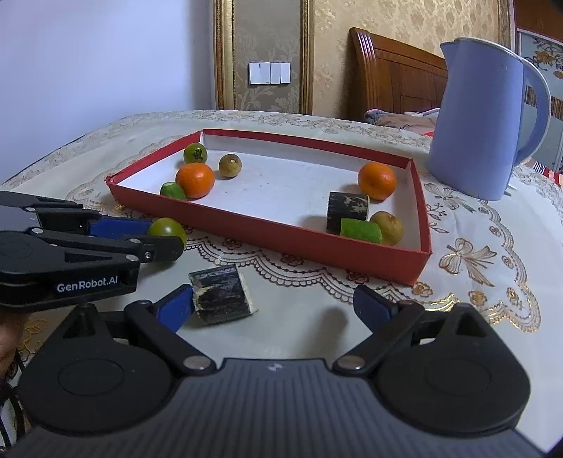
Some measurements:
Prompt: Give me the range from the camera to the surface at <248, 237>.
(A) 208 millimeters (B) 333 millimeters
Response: A

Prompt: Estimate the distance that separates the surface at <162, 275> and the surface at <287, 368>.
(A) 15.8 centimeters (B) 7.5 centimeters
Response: A

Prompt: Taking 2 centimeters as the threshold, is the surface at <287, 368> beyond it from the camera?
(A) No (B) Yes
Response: B

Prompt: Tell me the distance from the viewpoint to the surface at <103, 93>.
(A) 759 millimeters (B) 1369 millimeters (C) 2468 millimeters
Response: A

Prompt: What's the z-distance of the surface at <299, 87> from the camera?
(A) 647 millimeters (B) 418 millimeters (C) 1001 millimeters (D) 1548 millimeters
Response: C

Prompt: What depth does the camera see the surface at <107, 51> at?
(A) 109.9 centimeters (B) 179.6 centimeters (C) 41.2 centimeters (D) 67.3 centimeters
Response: D

